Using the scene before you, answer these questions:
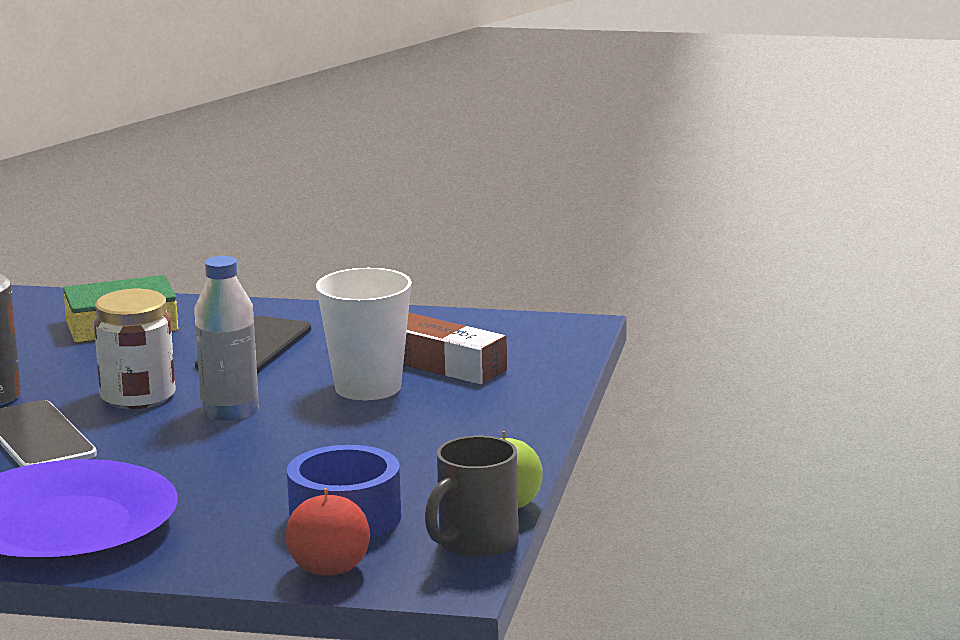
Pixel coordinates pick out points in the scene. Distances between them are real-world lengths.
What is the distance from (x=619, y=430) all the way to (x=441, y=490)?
6.933ft

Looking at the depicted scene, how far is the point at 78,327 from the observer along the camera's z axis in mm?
2561

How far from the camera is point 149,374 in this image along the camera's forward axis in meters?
2.385

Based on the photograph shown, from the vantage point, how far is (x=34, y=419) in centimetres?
236.0

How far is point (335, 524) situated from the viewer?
202.3 centimetres

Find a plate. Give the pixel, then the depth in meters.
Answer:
[79, 506], 2.184 meters

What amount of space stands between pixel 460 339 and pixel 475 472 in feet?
1.342

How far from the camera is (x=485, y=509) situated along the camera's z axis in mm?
2067

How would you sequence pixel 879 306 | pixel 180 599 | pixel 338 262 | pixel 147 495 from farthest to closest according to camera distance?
1. pixel 338 262
2. pixel 879 306
3. pixel 147 495
4. pixel 180 599

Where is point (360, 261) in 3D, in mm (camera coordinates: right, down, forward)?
(-239, -117, 4966)

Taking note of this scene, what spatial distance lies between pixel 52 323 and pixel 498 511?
740mm

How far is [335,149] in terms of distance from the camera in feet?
18.682

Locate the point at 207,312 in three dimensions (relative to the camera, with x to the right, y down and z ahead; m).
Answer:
(-0.256, -0.007, 2.334)

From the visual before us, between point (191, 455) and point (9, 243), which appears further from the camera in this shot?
point (9, 243)

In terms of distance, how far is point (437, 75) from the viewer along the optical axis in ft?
20.598

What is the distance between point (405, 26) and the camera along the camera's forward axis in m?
6.535

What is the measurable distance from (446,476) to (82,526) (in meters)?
0.328

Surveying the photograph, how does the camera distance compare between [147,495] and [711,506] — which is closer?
[147,495]

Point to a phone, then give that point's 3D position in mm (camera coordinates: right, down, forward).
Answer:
[41, 434], at (-410, 107, 2326)
